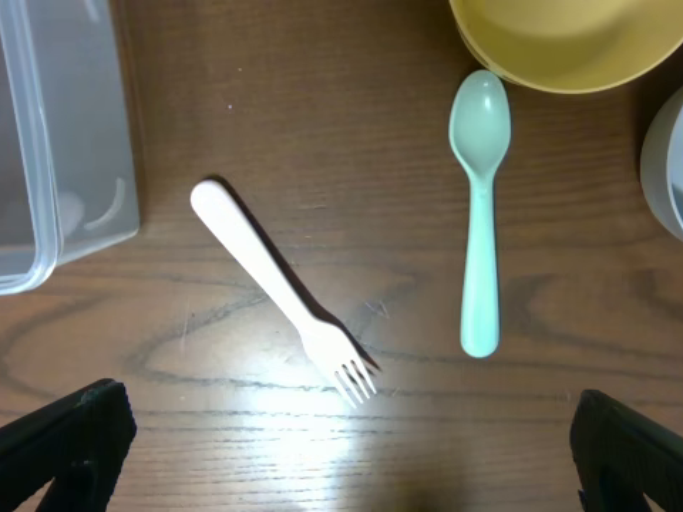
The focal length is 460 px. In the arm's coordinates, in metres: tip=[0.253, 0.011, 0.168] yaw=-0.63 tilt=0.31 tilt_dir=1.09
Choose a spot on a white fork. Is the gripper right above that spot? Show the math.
White fork: at (330, 350)
Going straight down, the gripper lands at: (360, 275)
Offset right in the image ≈ -0.017 m
Offset up in the image ≈ -0.046 m
Image right, in the arm's axes = (cos(yaw), sin(yaw)) = (cos(-0.63), sin(-0.63)) = (0.808, -0.589)
Image up, in the arm's axes = (-sin(yaw), cos(yaw)) = (0.589, 0.808)
Move = offset right * image right + offset up * image up = -0.017 * (0.808, -0.589) + (-0.046) * (0.589, 0.808) = (-0.041, -0.027) m
New position = tip + move = (0.253, 0.011) + (-0.041, -0.027) = (0.212, -0.016) m
Distance to move = sqrt((-0.041)^2 + (-0.027)^2) = 0.049 m
Lined up (within 0.02 m)? 0.049 >= 0.02, so no
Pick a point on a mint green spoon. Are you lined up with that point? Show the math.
Mint green spoon: at (480, 115)
Going straight down, the gripper lands at: (360, 275)
Offset right in the image ≈ 0.064 m
Offset up in the image ≈ 0.090 m
Image right, in the arm's axes = (cos(yaw), sin(yaw)) = (cos(-0.63), sin(-0.63)) = (0.808, -0.589)
Image up, in the arm's axes = (-sin(yaw), cos(yaw)) = (0.589, 0.808)
Move = offset right * image right + offset up * image up = 0.064 * (0.808, -0.589) + 0.090 * (0.589, 0.808) = (0.105, 0.035) m
New position = tip + move = (0.253, 0.011) + (0.105, 0.035) = (0.358, 0.046) m
Distance to move = sqrt(0.105^2 + 0.035^2) = 0.111 m
Lined up (within 0.02 m)? 0.111 >= 0.02, so no
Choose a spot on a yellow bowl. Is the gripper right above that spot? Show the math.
Yellow bowl: at (571, 47)
Going straight down, the gripper lands at: (360, 275)
Offset right in the image ≈ 0.112 m
Offset up in the image ≈ 0.126 m
Image right, in the arm's axes = (cos(yaw), sin(yaw)) = (cos(-0.63), sin(-0.63)) = (0.808, -0.589)
Image up, in the arm's axes = (-sin(yaw), cos(yaw)) = (0.589, 0.808)
Move = offset right * image right + offset up * image up = 0.112 * (0.808, -0.589) + 0.126 * (0.589, 0.808) = (0.165, 0.036) m
New position = tip + move = (0.253, 0.011) + (0.165, 0.036) = (0.418, 0.047) m
Distance to move = sqrt(0.165^2 + 0.036^2) = 0.169 m
Lined up (within 0.02 m)? 0.169 >= 0.02, so no
